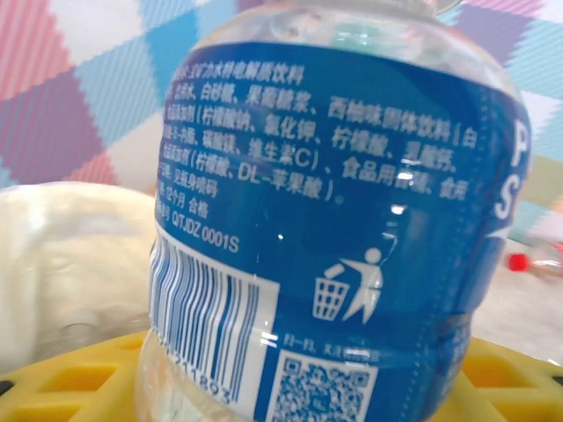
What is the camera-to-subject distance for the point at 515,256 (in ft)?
1.823

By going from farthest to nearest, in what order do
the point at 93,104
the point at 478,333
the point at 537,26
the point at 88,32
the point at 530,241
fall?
the point at 530,241 → the point at 478,333 → the point at 537,26 → the point at 93,104 → the point at 88,32

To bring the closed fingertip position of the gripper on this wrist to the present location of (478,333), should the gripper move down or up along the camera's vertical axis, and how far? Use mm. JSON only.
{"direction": "down", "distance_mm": 145}

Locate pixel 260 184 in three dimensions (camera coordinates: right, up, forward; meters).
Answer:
(-0.002, 0.004, 0.053)

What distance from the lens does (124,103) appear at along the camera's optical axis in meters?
0.352

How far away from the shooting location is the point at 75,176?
33.1 centimetres

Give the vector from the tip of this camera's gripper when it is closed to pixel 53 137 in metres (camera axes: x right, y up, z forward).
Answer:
(-0.193, 0.100, 0.202)

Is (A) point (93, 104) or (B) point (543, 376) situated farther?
(A) point (93, 104)

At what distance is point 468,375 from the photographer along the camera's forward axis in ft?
0.217

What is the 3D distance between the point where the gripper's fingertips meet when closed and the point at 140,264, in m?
0.250

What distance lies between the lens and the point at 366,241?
51mm

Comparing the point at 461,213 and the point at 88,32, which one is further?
the point at 88,32

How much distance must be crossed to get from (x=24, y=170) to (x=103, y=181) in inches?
3.46

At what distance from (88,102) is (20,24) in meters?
0.080

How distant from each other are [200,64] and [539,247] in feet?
2.250

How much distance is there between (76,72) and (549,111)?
59.4 cm

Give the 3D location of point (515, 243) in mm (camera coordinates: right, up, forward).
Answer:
(441, -57, 629)

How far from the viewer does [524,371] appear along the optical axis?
0.202 feet

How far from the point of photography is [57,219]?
0.260 metres

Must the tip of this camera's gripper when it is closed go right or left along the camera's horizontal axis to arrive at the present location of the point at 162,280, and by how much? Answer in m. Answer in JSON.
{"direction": "left", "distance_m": 0.022}

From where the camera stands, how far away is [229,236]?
0.180 ft

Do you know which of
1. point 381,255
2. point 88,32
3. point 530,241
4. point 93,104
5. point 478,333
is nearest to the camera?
point 381,255

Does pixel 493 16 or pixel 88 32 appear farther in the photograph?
pixel 493 16

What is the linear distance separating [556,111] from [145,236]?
1.860 ft

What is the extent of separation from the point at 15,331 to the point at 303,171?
353 mm

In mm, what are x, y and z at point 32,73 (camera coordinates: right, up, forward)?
(-185, 106, 260)

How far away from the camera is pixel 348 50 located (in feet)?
0.170
